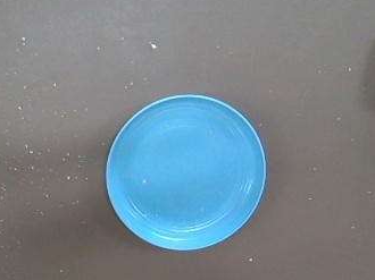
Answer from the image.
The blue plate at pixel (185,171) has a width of 20cm.
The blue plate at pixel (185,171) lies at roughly 56cm from the camera.
